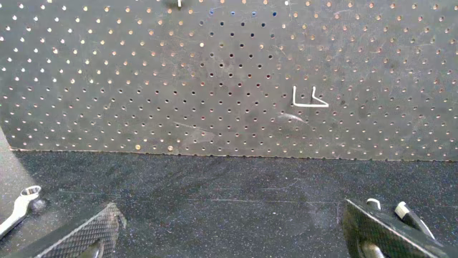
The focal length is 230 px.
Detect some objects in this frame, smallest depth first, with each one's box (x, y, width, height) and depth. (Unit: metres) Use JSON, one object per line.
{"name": "silver wrench", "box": [0, 186, 42, 53], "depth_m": 0.278}
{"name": "black metal pegboard", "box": [0, 0, 458, 160], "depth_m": 0.318}

